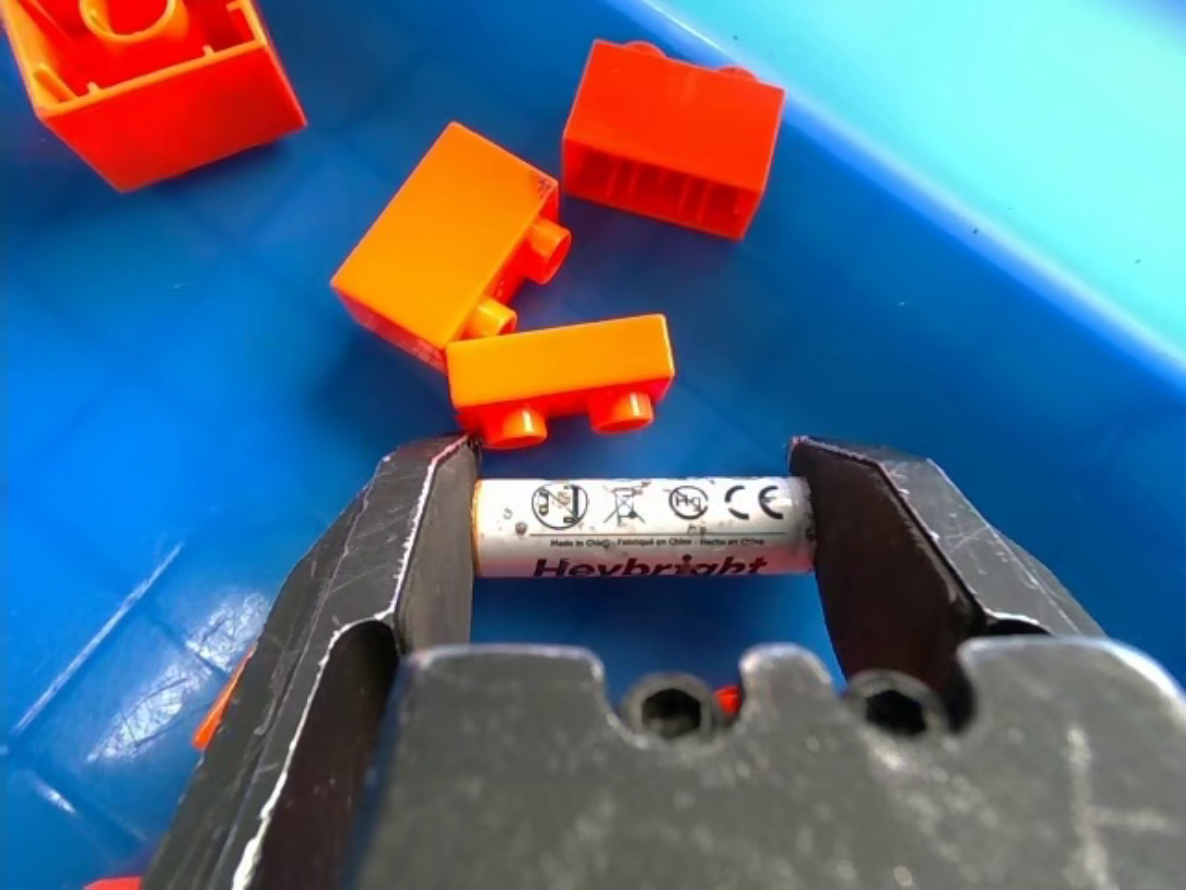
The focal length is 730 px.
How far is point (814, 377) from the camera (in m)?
0.114
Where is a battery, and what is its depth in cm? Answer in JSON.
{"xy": [642, 527], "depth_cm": 9.6}
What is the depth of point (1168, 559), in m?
0.110
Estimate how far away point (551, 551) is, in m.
0.098
